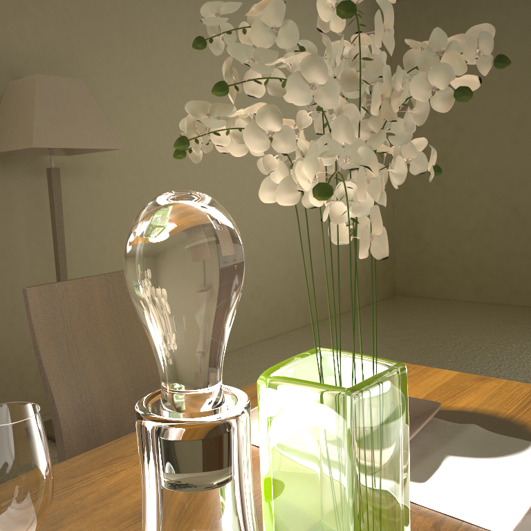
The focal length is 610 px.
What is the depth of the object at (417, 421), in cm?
105.7
